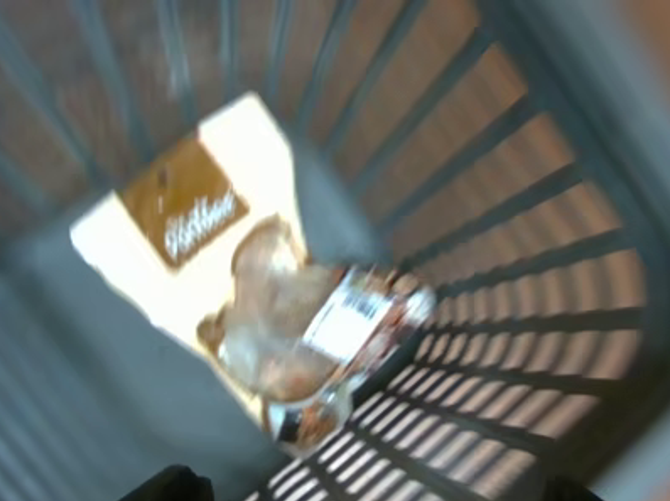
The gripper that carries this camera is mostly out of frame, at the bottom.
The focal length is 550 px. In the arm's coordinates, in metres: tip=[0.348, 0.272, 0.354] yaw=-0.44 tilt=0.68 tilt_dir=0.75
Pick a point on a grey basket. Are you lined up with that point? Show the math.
Grey basket: pixel (503, 174)
Going straight down, the gripper lands at: (238, 421)
Gap right in the picture ≈ 0.106 m
Gap up in the picture ≈ 0.125 m
Picture right, in the arm's axes = (cos(yaw), sin(yaw)) = (cos(-0.44), sin(-0.44)) = (0.905, -0.426)
Picture up, in the arm's axes = (-sin(yaw), cos(yaw)) = (0.426, 0.905)
Move = gap right * picture right + gap up * picture up = 0.106 * (0.905, -0.426) + 0.125 * (0.426, 0.905) = (0.149, 0.068) m
Goal = tip + move = (0.348, 0.272) + (0.149, 0.068) = (0.497, 0.340) m
Distance to move = sqrt(0.149^2 + 0.068^2) = 0.164 m
Lined up (within 0.02 m)? 0.164 >= 0.02, so no
